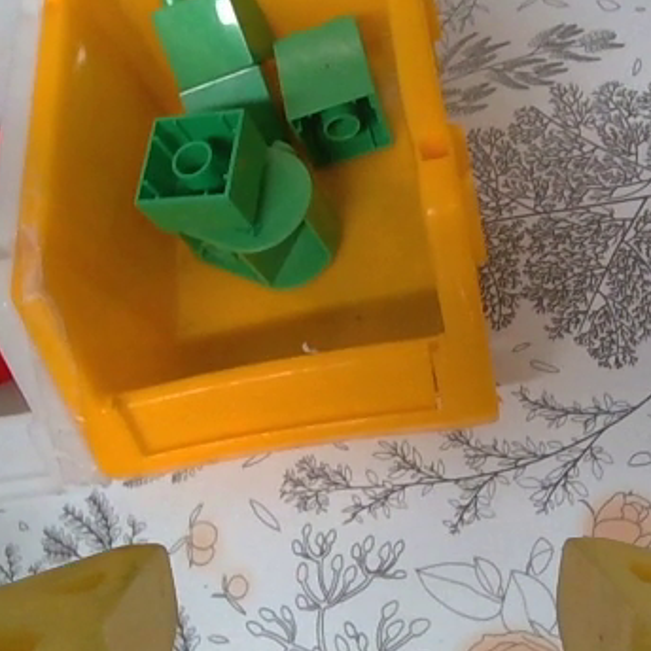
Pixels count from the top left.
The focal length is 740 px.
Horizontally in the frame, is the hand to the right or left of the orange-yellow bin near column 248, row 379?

right

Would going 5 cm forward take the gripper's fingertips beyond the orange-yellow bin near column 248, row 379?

no

